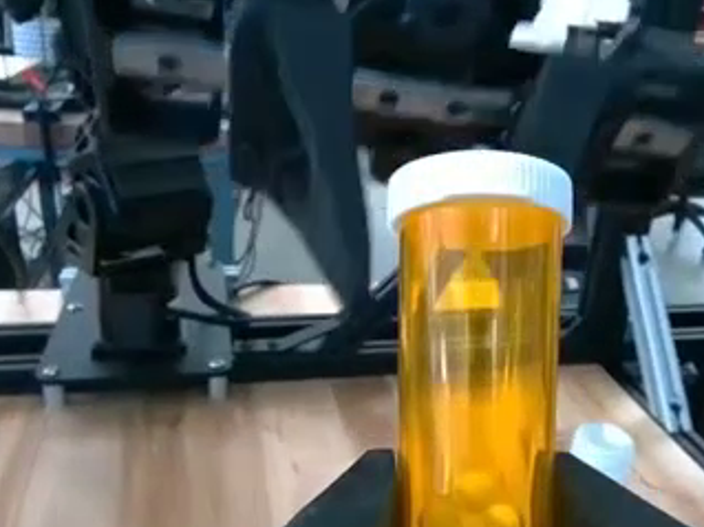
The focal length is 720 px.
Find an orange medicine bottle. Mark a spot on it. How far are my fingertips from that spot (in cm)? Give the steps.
Where the fingertips would meet: at (481, 488), depth ≈ 11.0 cm
Orange medicine bottle: at (477, 201), depth ≈ 9.4 cm
Forward = object depth - fingertip depth = 9.4 - 11.0 = -1.6 cm
Right of the fingertips ≈ -0.2 cm
Down from the fingertips ≈ -4.0 cm
Straight-line distance = √(forward² + right² + down²) = √((-1.6)² + (-0.2)² + (-4.0)²) = 4.3 cm
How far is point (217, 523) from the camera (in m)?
0.39
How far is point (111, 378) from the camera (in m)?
0.47
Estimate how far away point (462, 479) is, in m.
0.09
